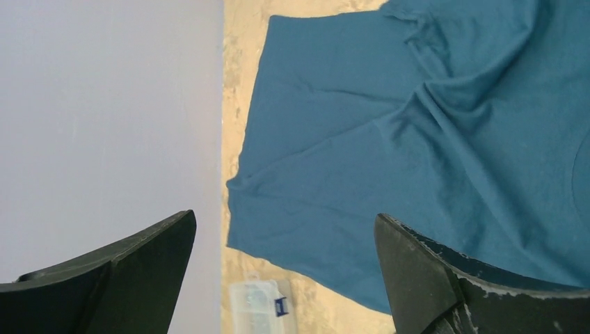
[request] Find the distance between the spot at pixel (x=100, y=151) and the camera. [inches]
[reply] 21.9
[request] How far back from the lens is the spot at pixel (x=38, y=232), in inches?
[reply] 19.0
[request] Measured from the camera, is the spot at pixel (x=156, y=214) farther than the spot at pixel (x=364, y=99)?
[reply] Yep.
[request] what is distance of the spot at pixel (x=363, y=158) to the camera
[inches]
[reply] 16.4
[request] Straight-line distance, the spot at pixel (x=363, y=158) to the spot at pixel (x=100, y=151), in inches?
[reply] 18.9
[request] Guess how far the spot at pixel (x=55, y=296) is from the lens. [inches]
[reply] 2.5
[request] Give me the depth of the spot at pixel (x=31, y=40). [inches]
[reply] 19.7
